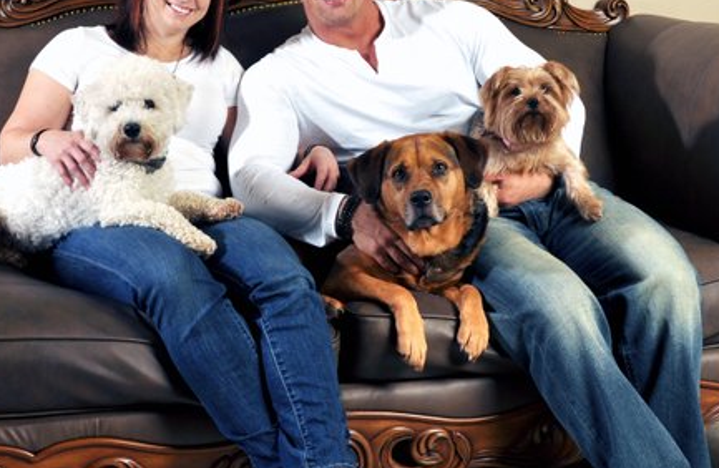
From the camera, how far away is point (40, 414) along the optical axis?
6.98ft

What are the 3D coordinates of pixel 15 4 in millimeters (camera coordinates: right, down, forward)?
(-770, -516, 2826)

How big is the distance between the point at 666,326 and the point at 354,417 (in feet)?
1.89

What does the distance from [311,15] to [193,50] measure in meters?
0.26

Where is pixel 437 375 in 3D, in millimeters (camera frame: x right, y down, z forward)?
(140, 256, 2327)

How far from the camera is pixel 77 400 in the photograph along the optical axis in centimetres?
213

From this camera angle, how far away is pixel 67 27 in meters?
2.84

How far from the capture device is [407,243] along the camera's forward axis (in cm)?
235

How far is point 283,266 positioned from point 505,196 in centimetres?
58

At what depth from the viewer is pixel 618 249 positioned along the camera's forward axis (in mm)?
2411

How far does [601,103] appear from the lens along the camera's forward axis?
317cm

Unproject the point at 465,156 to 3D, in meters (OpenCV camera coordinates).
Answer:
(0.19, -0.14, 2.37)

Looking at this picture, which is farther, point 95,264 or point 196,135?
point 196,135

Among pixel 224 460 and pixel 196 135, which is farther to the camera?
pixel 196 135

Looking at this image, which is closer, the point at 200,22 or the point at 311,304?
the point at 311,304

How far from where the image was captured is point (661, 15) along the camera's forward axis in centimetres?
331

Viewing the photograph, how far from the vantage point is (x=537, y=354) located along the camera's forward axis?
225 cm

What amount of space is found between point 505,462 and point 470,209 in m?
0.48

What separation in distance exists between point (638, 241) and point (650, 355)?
0.22 meters

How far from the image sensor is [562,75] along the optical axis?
2.55 metres

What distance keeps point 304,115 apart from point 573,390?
0.86m
